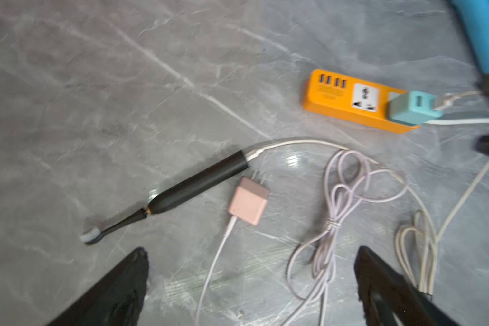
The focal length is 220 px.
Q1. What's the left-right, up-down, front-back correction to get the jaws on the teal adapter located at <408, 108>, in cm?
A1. right 18.2, then up 0.1, then forward 17.8

